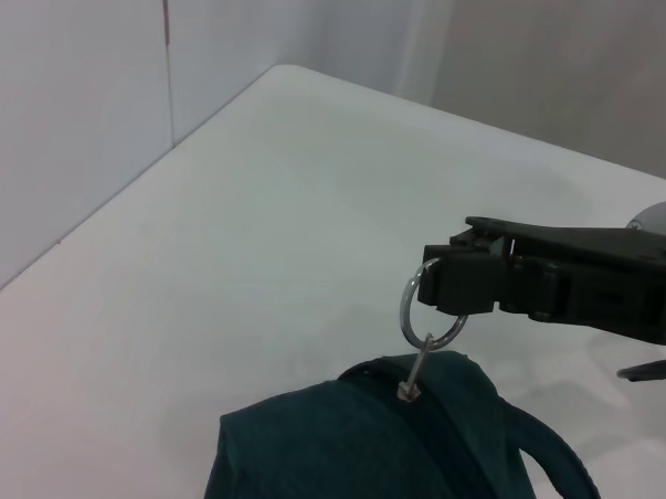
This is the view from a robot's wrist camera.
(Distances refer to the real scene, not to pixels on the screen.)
The straight-line distance between the spot at pixel (411, 0) and the spot at pixel (255, 156) is 62.4 cm.
The straight-line distance between the spot at pixel (550, 421) and the spot at pixel (12, 150) is 40.4 cm.
The straight-line distance between the spot at pixel (170, 279) and the spot at pixel (328, 68) is 51.2 cm.
The front-to-back separation from the spot at pixel (12, 150) back to the spot at pixel (255, 156) is 21.1 cm.
Ranking the spot at pixel (330, 53) and the spot at pixel (550, 421) by depth, the farther comes out as the spot at pixel (330, 53).
In this image, the depth of the spot at pixel (328, 68) is roughly 93.8 cm.
The distance between the lens and the spot at pixel (411, 0) is 114.3 cm.
